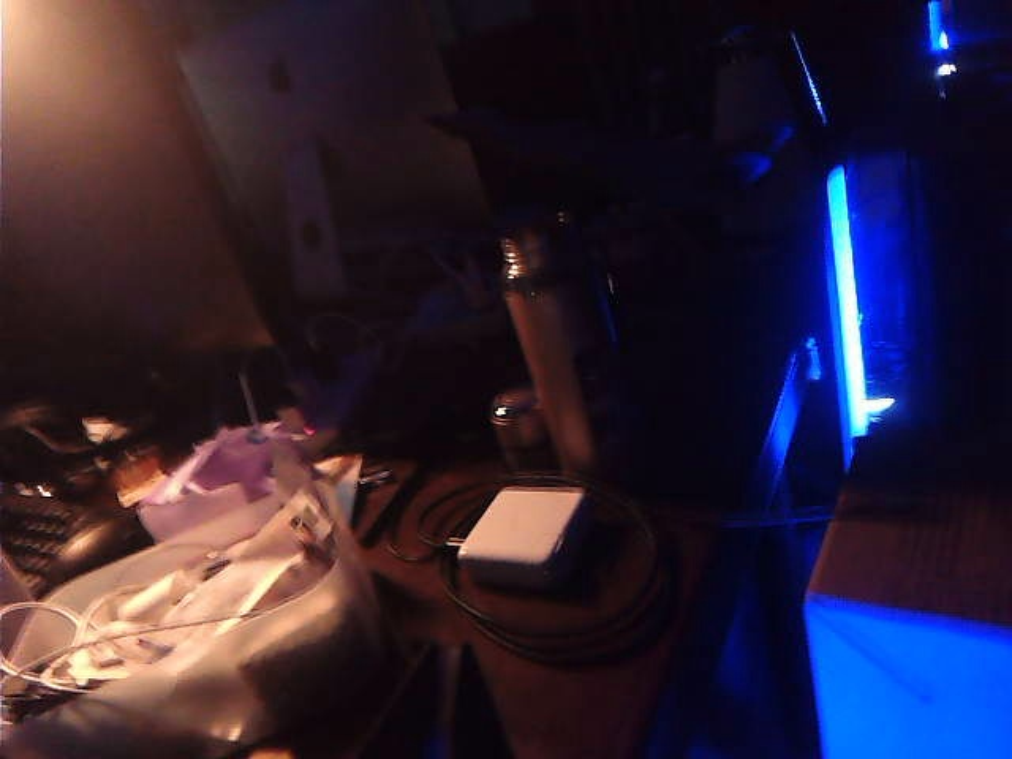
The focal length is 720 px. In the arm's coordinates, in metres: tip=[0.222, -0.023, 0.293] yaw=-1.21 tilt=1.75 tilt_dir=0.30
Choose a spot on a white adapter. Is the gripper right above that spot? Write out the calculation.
White adapter: at (522, 530)
Spot straight below the gripper: below the picture
Error right in the picture ≈ -0.061 m
Error up in the picture ≈ 0.376 m
Picture right, in the arm's axes = (cos(yaw), sin(yaw)) = (cos(-1.21), sin(-1.21)) = (0.353, -0.936)
Picture up, in the arm's axes = (-sin(yaw), cos(yaw)) = (0.936, 0.353)
Move = error right * picture right + error up * picture up = -0.061 * (0.353, -0.936) + 0.376 * (0.936, 0.353) = (0.330, 0.190) m
Goal = tip + move = (0.222, -0.023) + (0.330, 0.190) = (0.552, 0.167) m
Length of the move = sqrt(0.330^2 + 0.190^2) = 0.381 m
Lined up (within 0.02 m)? 0.381 >= 0.02, so no
